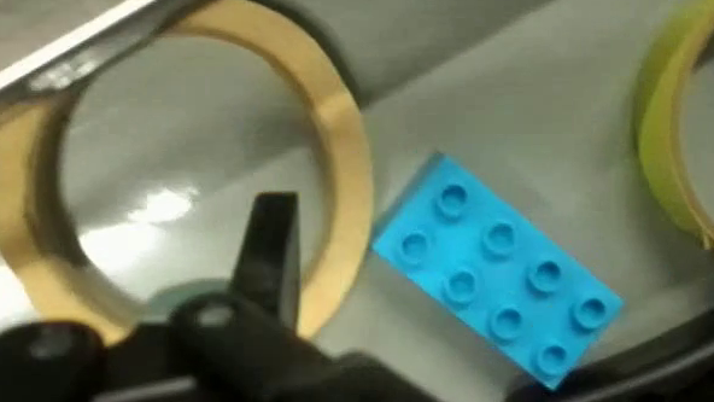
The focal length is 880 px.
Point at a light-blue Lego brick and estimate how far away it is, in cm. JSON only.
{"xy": [499, 268], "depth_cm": 23.4}
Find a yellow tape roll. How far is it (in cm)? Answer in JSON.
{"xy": [669, 109], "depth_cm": 22.1}
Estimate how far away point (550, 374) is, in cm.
23.7
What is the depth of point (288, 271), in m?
0.138
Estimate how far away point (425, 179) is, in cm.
23.6
